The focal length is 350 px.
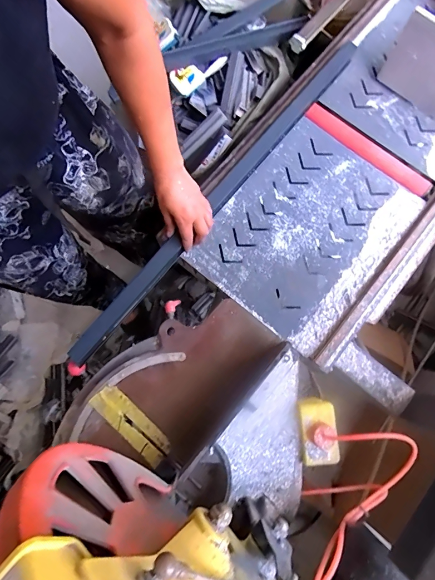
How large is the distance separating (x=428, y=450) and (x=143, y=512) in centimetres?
53.2

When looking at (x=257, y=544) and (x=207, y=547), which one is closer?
(x=207, y=547)

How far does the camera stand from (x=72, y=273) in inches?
31.76

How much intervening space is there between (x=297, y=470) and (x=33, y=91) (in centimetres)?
63.8

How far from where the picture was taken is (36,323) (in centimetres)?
136.2

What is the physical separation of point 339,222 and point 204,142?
0.37 m

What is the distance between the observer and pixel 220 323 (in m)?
0.66

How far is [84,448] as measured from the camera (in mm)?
382

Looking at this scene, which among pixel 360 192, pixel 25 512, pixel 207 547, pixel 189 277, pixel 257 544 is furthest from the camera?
pixel 189 277

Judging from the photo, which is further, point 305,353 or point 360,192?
point 360,192

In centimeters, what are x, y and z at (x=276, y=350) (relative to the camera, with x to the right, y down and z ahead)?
(10.6, 10.9, 63.5)

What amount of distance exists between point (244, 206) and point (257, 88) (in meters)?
0.34

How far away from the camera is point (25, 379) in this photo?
130.1 centimetres

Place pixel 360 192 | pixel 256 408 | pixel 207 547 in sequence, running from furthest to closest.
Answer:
pixel 360 192
pixel 256 408
pixel 207 547

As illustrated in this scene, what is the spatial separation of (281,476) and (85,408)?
1.165 feet

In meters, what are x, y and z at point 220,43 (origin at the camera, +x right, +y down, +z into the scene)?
(0.007, -0.597, 0.859)

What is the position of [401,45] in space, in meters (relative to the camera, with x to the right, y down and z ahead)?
(0.409, -0.542, 0.789)

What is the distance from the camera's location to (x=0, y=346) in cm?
133.0

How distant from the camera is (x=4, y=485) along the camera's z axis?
1166 millimetres

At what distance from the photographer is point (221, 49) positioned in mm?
847

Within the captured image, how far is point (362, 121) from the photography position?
760 mm

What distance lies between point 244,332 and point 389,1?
2.754ft

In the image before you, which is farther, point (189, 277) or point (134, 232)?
point (189, 277)
